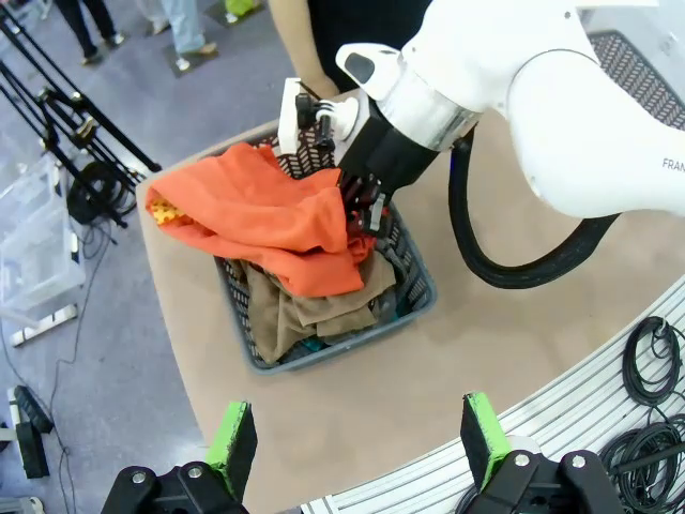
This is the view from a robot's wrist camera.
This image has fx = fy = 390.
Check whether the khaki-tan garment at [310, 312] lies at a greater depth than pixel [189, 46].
No.
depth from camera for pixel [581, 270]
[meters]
I'd estimate 0.544 m.
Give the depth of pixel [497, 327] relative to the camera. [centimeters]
52.8 cm.
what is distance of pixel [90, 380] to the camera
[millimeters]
Close to 1383 mm.
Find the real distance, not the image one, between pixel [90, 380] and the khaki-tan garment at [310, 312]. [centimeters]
Roughly 150.7 cm.
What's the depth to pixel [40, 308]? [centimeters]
Looks like 148.2 cm.
